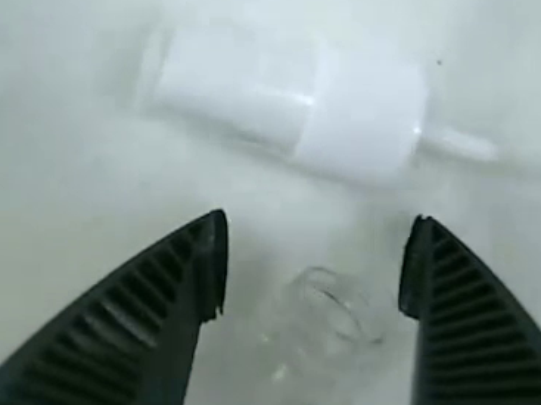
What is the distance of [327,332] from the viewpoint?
141 millimetres

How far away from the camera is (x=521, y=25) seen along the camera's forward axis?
0.365ft

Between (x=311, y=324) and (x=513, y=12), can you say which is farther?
(x=311, y=324)

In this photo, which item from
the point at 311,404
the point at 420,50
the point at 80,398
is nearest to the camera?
the point at 80,398

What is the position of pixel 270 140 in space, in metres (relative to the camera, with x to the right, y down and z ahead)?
(0.000, -0.011, 0.121)

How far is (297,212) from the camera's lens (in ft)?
0.43

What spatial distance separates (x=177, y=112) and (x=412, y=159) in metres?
0.04

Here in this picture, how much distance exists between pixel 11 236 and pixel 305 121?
2.61 inches

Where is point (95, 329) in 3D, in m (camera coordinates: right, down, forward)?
(-0.026, 0.019, 0.102)

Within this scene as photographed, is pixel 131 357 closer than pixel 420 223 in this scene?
Yes

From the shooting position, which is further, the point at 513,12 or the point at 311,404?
the point at 311,404

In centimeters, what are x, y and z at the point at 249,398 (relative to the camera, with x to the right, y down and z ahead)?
(-0.5, 4.3, 14.9)

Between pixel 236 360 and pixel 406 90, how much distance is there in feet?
0.23

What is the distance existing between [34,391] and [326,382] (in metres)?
0.07

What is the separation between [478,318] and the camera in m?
0.10

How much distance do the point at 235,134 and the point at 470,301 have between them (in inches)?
1.99

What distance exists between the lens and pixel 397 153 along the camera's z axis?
0.12 m

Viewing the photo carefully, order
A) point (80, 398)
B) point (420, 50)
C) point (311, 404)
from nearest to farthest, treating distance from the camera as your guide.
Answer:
point (80, 398)
point (420, 50)
point (311, 404)

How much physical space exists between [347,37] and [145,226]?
2.16 inches

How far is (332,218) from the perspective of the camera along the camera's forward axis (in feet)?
0.43

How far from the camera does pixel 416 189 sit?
0.412 feet

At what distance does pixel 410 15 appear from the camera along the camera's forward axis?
112 millimetres

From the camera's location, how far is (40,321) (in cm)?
14.6
